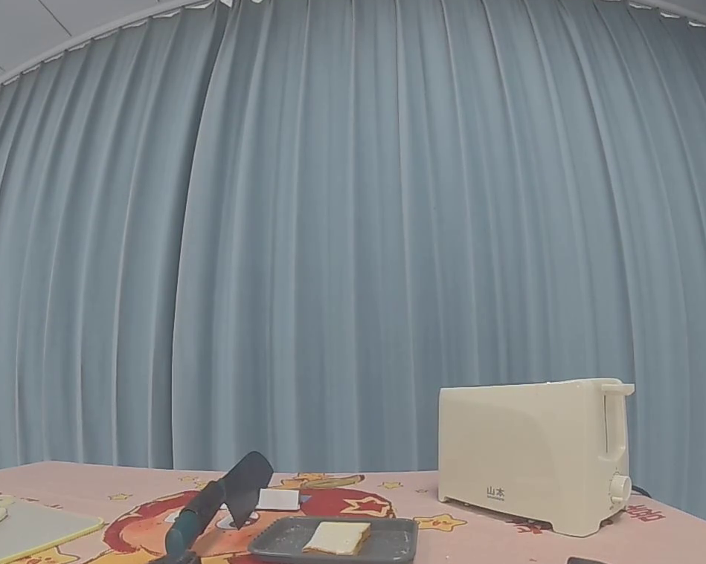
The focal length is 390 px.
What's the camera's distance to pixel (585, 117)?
140.6 centimeters

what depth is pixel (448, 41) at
157.2 centimeters

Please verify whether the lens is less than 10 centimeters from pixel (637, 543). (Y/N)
N

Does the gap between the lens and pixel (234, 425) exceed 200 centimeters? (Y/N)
N

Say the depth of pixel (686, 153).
131.1 centimeters

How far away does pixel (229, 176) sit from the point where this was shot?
148.6 centimeters

